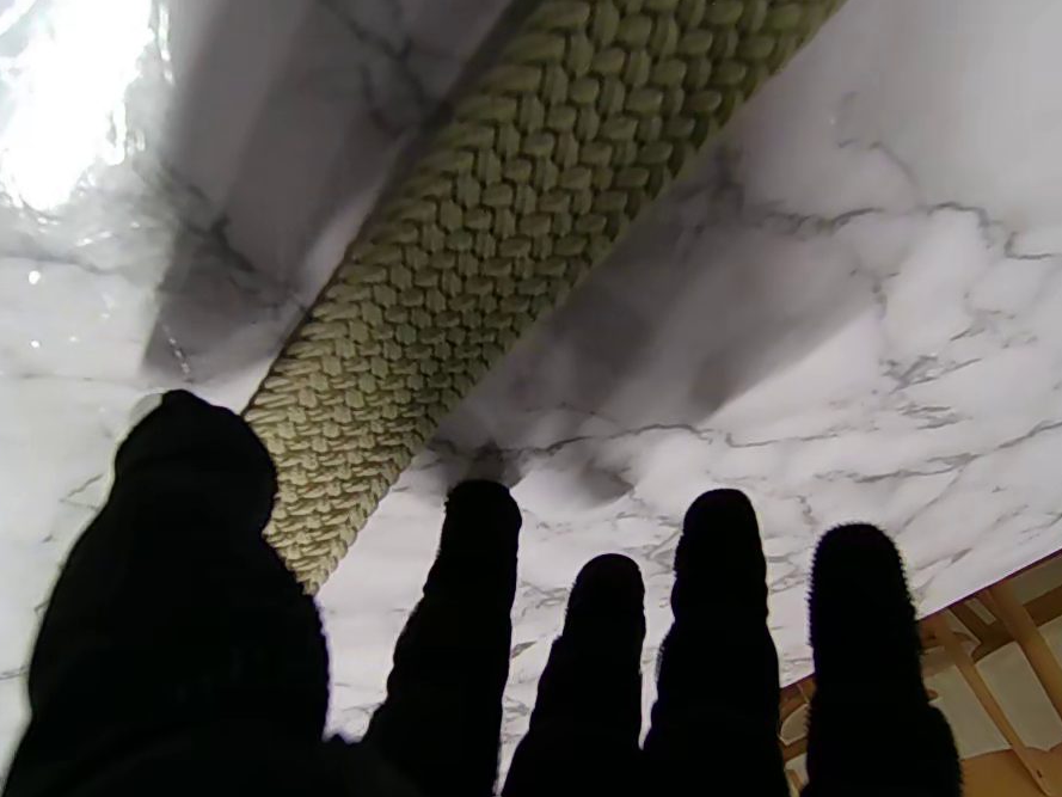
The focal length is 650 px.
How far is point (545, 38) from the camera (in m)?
0.083
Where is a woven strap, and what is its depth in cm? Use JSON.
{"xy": [624, 77], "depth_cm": 8.4}
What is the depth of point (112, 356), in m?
0.106
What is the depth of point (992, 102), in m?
0.117
